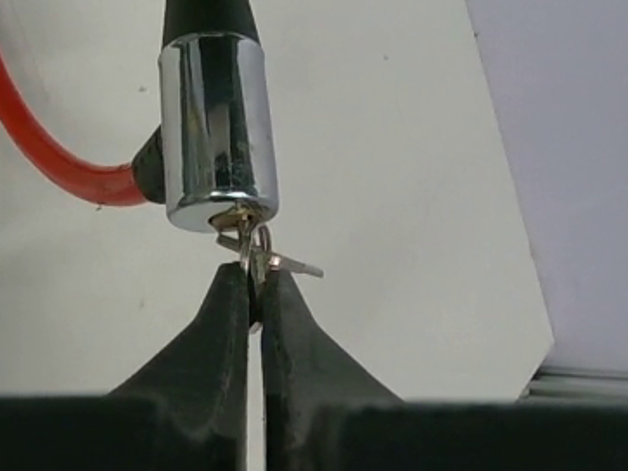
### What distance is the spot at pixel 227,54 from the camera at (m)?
It's about 0.153 m away.

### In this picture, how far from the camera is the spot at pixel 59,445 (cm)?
About 3.3 cm from the camera.

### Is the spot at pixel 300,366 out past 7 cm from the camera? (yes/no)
yes

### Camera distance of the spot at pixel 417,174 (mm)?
Close to 545 mm.

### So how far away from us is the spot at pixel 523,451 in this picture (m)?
Somewhere near 0.034 m.

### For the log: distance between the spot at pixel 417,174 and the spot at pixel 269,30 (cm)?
Looks like 18.3 cm.

